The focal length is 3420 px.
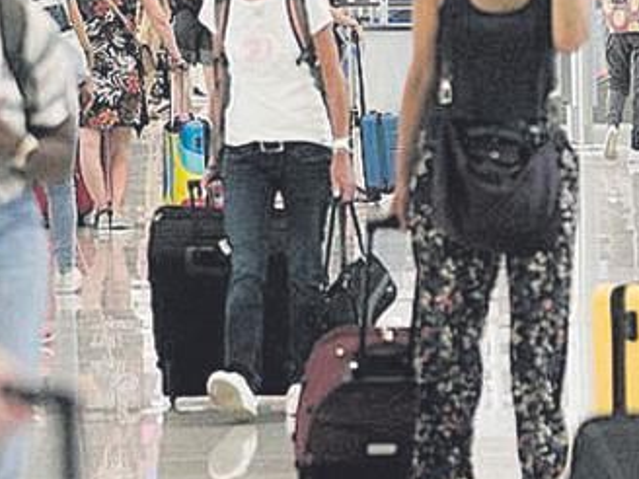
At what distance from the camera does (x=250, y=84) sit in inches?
401

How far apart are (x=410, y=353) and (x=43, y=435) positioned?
224 centimetres

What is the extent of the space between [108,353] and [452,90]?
16.9 feet

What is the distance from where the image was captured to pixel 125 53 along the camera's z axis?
58.6ft

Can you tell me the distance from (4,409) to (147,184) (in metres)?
21.9

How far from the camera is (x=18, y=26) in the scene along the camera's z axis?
248 inches

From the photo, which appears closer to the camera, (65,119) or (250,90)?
(65,119)

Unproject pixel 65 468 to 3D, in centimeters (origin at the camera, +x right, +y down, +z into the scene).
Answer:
(-24, 21, 319)

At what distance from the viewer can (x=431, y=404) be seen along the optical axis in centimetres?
817

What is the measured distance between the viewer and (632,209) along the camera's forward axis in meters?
20.7

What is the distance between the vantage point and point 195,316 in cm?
1098

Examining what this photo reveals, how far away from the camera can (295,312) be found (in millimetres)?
10507

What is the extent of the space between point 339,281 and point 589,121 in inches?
740

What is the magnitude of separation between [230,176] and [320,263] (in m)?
0.39

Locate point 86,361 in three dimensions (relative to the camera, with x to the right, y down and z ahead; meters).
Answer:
(-0.85, 0.44, 12.51)

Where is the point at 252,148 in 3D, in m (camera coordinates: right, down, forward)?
(-0.20, -0.27, 10.27)

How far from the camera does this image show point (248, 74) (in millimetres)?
10205

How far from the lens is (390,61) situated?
87.1ft

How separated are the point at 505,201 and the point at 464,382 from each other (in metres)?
0.57
